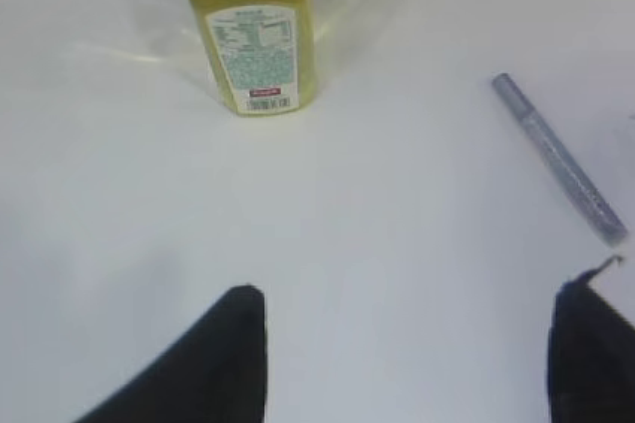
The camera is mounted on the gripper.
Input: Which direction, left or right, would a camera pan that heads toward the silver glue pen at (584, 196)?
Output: right
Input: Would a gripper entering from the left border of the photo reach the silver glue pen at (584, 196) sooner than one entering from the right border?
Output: no
